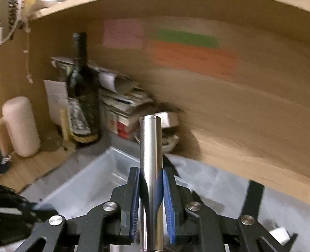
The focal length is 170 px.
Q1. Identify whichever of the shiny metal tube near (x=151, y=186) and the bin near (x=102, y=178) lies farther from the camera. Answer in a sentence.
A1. Between the shiny metal tube near (x=151, y=186) and the bin near (x=102, y=178), the more distant from the lens is the bin.

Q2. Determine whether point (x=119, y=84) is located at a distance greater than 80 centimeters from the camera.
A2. no

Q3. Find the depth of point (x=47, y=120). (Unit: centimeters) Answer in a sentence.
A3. The depth of point (x=47, y=120) is 46.7 centimeters.

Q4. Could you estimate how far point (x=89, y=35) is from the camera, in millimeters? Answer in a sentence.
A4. From the viewpoint of this photo, point (x=89, y=35) is 497 millimeters away.

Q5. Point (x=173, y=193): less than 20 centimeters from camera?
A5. yes

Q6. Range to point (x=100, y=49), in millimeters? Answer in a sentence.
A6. Seen from the camera, point (x=100, y=49) lies at a depth of 498 millimeters.

